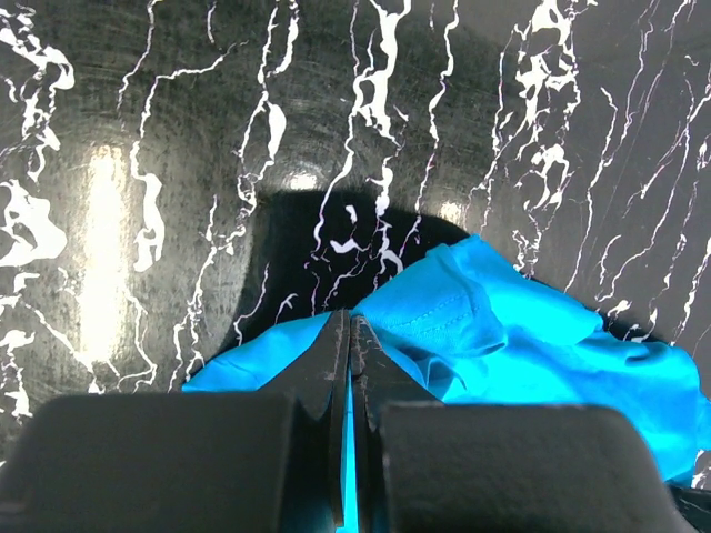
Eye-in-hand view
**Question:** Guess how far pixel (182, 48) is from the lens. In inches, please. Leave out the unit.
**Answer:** 8.1

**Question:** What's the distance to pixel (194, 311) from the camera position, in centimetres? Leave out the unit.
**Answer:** 24.9

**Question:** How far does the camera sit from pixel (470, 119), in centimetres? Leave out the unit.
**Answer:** 26.0

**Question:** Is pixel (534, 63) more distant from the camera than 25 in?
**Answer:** No

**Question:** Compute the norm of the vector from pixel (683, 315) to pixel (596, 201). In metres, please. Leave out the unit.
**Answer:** 0.164

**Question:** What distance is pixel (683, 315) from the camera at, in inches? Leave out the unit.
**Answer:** 14.9

